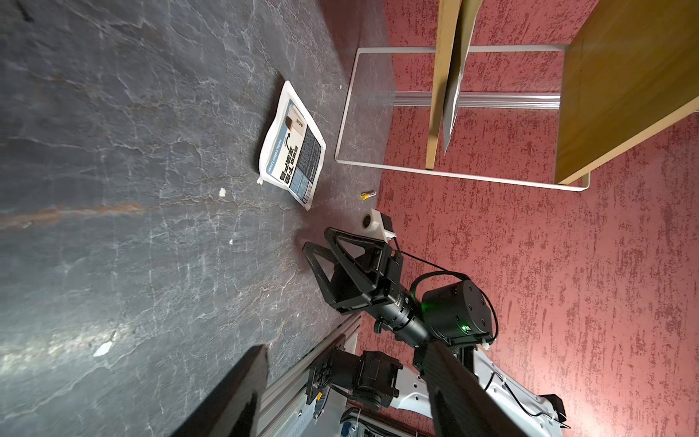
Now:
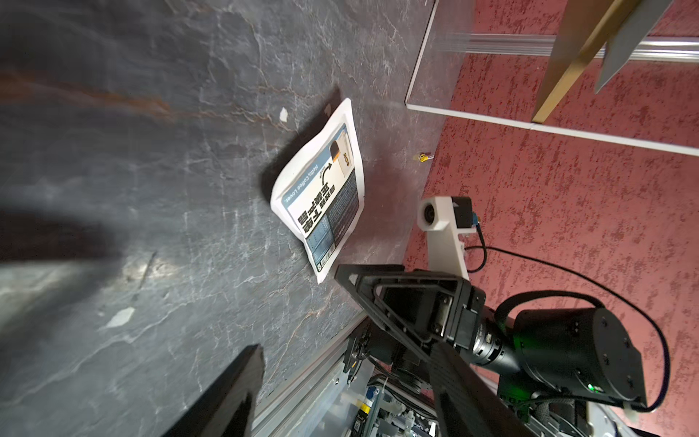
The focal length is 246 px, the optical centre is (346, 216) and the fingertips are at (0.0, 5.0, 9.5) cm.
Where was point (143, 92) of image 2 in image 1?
[123, 201]
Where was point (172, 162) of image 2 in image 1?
[140, 239]
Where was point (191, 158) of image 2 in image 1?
[154, 234]
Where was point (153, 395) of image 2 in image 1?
[124, 413]
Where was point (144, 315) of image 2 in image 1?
[119, 347]
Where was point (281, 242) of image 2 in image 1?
[227, 284]
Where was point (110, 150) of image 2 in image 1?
[102, 238]
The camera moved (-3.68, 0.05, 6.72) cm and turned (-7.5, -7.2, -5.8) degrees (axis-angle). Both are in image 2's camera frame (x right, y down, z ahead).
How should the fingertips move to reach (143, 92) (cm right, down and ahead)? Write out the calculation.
In image 1: (123, 201)
Lens distortion: small, but non-square pixels can throw off triangulation
Estimated depth: about 8.3 cm
Right of the camera: about -6.9 cm
Down from the camera: about -3.9 cm
Offset = (right, down, depth) - fingertips = (-6.9, -3.9, 8.3) - (0.0, 5.0, 9.5) = (-6.9, -8.9, -1.2) cm
If I closed now, would that point be between the fingertips? no
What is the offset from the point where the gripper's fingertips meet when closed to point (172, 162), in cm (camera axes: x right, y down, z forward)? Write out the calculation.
In image 1: (140, 239)
Lens distortion: small, but non-square pixels can throw off triangulation
Estimated depth: about 9.7 cm
Right of the camera = (x - centre x) * depth / focal length = (172 - 346) * 9.7 / 246 = -6.9 cm
Down from the camera = (y - centre y) * depth / focal length = (162 - 216) * 9.7 / 246 = -2.1 cm
Offset = (right, down, depth) - fingertips = (-6.9, -2.1, 9.7) - (0.0, 5.0, 9.5) = (-6.9, -7.1, 0.2) cm
If I closed now, would that point be between the fingertips? no
